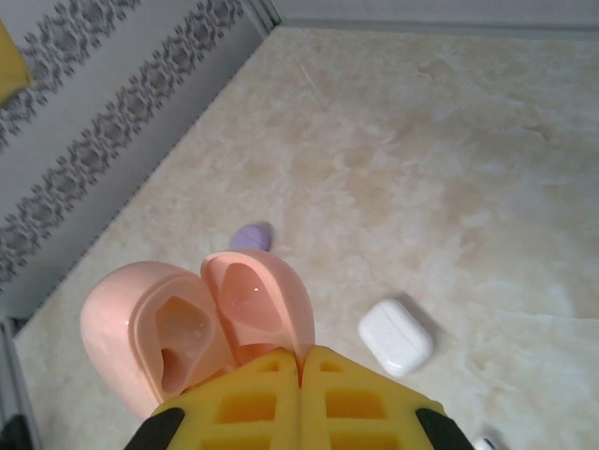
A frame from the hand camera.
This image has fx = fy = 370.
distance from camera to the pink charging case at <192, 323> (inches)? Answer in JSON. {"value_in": 3.3}
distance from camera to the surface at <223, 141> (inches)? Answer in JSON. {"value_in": 22.9}
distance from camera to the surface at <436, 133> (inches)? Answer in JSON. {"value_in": 15.5}
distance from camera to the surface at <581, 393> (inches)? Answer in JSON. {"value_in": 9.4}
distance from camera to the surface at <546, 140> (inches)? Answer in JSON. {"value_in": 13.0}
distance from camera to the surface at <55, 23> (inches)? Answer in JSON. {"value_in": 20.7}
